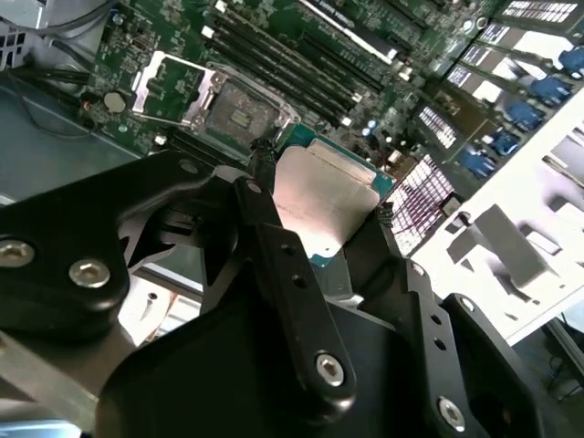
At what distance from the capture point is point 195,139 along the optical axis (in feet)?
1.226

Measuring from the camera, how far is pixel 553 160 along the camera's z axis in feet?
1.207

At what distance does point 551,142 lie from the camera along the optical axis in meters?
0.215

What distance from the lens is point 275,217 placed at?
0.102m

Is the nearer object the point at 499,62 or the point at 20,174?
the point at 20,174

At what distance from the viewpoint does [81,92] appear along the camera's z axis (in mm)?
370

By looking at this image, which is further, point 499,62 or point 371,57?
point 499,62

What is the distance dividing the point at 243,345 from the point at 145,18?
0.340 meters

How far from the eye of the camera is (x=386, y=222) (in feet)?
0.465

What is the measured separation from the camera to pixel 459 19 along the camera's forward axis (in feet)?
1.025

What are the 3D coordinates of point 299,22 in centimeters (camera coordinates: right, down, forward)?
(0.8, -17.1, 31.6)

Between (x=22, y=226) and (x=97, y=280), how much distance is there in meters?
0.017

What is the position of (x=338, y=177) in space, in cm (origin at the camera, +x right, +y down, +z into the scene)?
(1.8, -1.5, 14.0)

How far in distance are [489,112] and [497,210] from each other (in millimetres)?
170

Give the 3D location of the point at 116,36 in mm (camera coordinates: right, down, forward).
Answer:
(-158, -164, 325)

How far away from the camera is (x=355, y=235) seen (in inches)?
5.93

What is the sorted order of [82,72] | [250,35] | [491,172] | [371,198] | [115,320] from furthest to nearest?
[82,72], [250,35], [491,172], [371,198], [115,320]

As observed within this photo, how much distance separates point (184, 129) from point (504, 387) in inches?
13.76

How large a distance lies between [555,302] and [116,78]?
0.631 m

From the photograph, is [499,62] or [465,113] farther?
[499,62]

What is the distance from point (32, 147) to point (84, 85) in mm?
98

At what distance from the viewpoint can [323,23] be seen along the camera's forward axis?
0.838 feet

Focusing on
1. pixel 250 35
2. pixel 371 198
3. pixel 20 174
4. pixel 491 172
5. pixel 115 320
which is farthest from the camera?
pixel 250 35
